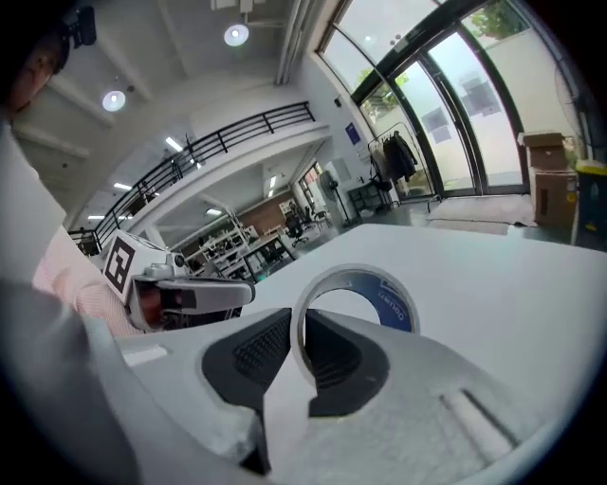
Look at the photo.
pixel (312, 170) distance from viewpoint - 500 centimeters
pixel (413, 232) depth - 31 centimeters
pixel (247, 198) camera range - 557 centimeters
pixel (312, 170)–pixel (413, 232) distance - 532 centimeters
more distant: pixel (194, 139) or pixel (378, 160) - pixel (194, 139)
closest between pixel (331, 107) and pixel (297, 117) - pixel (331, 107)
true distance pixel (378, 160) to pixel (331, 107) - 184 centimeters
